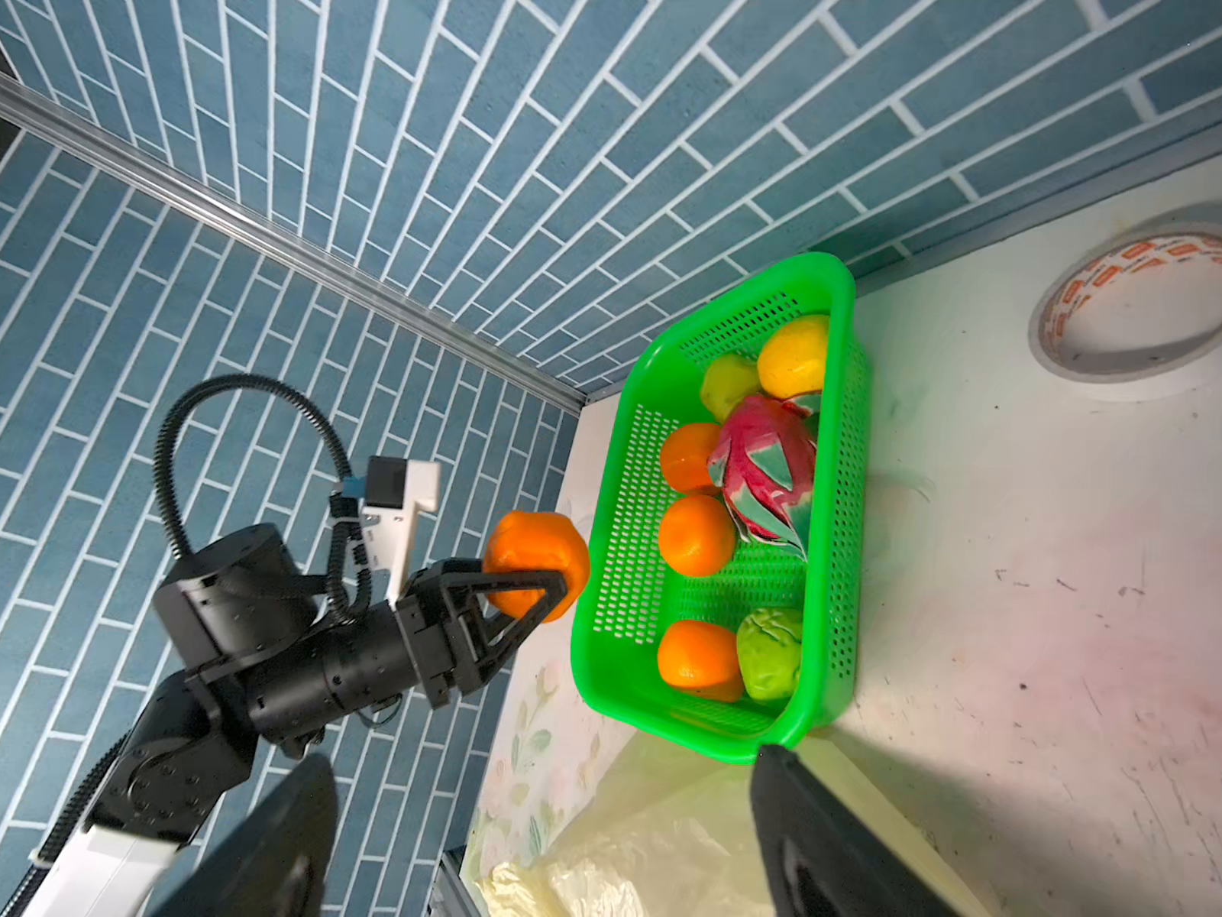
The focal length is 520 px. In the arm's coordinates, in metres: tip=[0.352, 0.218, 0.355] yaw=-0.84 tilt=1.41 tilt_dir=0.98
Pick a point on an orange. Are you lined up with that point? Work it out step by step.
Orange: pixel (532, 547)
Where the gripper would land if lowered straight down: below the image
Gap right in the image ≈ -0.129 m
Gap up in the image ≈ 0.176 m
Image right, in the arm's axes = (cos(yaw), sin(yaw)) = (cos(-0.84), sin(-0.84)) = (0.667, -0.745)
Image up, in the arm's axes = (-sin(yaw), cos(yaw)) = (0.745, 0.667)
Move = gap right × image right + gap up × image up = -0.129 × (0.667, -0.745) + 0.176 × (0.745, 0.667) = (0.045, 0.213) m
New position = tip + move = (0.352, 0.218) + (0.045, 0.213) = (0.397, 0.431) m
Distance to move = √(0.045² + 0.213²) = 0.218 m
Lined up (within 0.02 m)? 0.218 ≥ 0.02, so no
